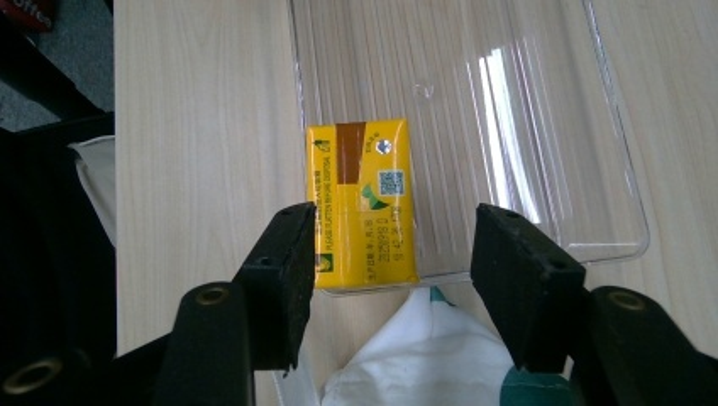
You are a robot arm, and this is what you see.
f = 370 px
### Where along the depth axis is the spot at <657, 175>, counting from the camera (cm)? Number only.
25.0

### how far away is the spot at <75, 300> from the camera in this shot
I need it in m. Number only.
0.310

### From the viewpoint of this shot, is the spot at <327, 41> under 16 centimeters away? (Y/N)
N

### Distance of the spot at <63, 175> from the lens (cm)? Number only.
35.4

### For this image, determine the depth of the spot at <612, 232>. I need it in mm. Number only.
244

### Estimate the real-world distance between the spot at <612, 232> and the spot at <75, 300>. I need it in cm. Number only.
42.0

